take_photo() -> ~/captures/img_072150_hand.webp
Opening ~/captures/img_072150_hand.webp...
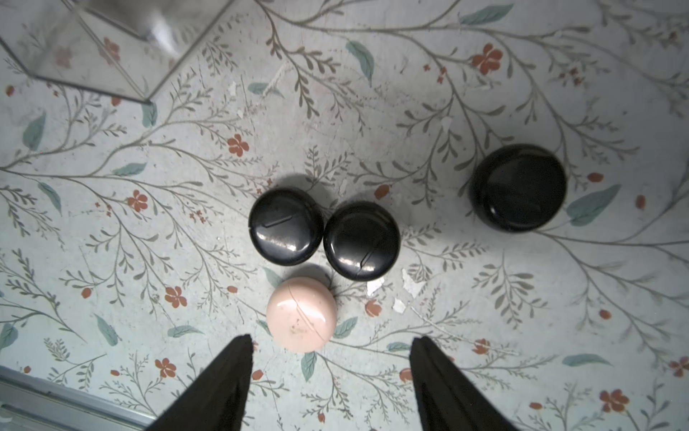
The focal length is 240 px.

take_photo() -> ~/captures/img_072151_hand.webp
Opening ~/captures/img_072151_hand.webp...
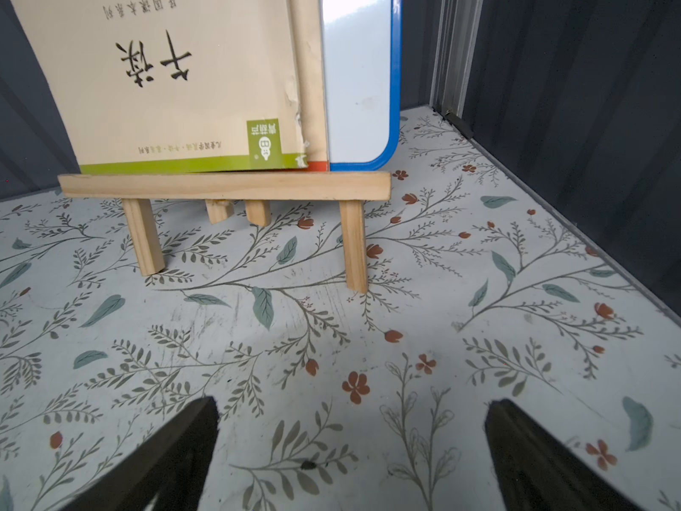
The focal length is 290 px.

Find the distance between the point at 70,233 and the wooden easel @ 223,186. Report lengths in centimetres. 23.9 cm
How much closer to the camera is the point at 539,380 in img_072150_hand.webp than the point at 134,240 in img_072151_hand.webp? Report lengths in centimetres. 5.4 cm
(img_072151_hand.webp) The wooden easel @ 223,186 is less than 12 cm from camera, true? no
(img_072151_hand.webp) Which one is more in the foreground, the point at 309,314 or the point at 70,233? the point at 309,314
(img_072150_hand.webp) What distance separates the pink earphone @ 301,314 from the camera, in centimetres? 16.0 cm
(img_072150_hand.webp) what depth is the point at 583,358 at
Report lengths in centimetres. 16.9 cm
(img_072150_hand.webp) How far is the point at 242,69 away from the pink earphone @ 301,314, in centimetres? 15.4 cm
